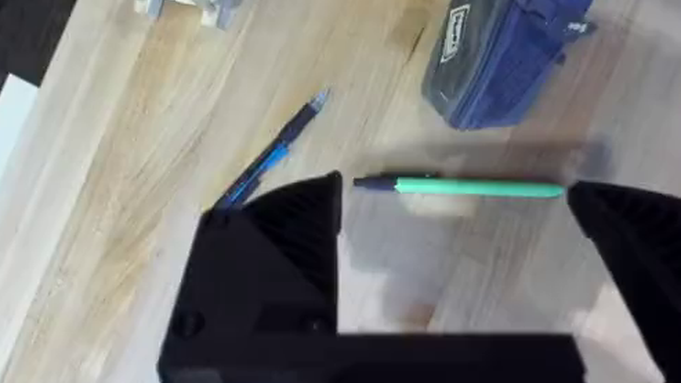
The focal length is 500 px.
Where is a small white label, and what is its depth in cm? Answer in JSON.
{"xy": [459, 14], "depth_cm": 32.8}
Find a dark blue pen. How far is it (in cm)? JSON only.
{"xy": [246, 183], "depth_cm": 39.9}
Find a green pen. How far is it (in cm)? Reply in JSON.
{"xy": [384, 183], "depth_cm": 37.0}
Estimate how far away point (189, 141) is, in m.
0.42
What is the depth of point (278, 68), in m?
0.41
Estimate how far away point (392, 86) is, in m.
0.39
